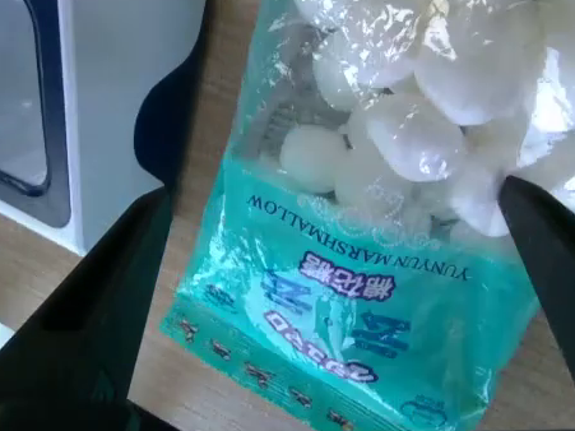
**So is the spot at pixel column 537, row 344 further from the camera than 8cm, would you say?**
Yes.

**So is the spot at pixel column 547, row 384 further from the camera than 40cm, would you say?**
No.

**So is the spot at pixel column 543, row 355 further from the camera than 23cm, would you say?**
No.

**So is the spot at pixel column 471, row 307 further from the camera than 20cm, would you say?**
No.

